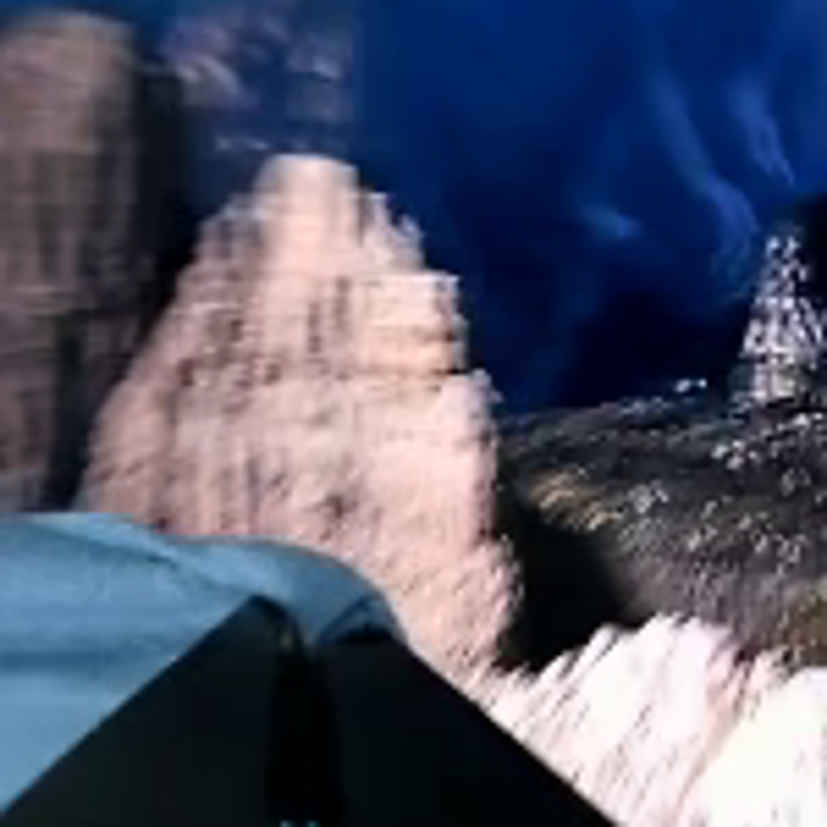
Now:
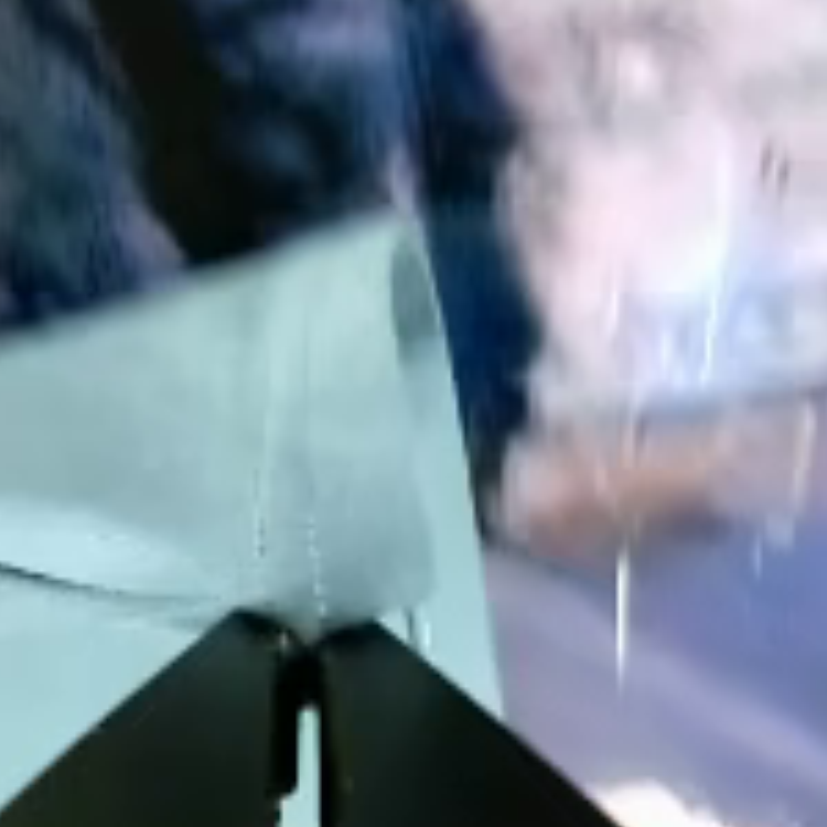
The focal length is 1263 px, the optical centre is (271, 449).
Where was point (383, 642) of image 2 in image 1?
on the gripper
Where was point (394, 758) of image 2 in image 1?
on the gripper
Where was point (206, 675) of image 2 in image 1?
on the gripper
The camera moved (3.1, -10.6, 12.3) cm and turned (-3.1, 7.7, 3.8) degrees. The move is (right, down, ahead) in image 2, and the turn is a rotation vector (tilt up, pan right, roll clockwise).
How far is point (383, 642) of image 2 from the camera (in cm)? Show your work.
Same point in image 1: it moves with the camera, so can't triangulate
Estimated depth ~ 17.1 cm
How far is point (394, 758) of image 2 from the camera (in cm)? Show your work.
Same point in image 1: it moves with the camera, so can't triangulate
Estimated depth ~ 13.7 cm
